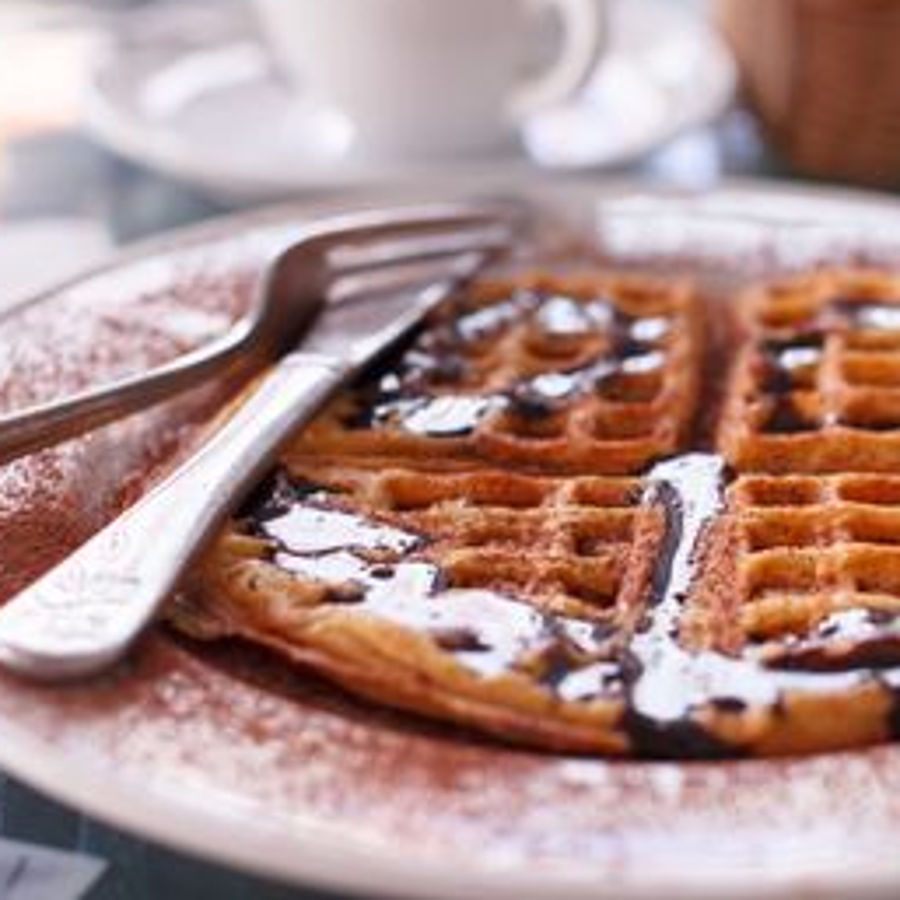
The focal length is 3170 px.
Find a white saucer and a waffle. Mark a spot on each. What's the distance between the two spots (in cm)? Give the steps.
White saucer: at (295, 141), depth ≈ 77.5 cm
Waffle: at (730, 513), depth ≈ 56.8 cm
Gap across the image ≈ 13.4 cm
Depth gap = 77.5 - 56.8 = 20.7 cm
Distance = sqrt(gap across the image^2 + depth gap^2) = sqrt(13.4^2 + 20.7^2) = 24.7 cm
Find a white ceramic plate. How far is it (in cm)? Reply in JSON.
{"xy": [681, 831], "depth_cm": 44.8}
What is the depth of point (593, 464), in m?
0.585
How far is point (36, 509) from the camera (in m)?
0.539
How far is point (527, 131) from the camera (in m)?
0.790
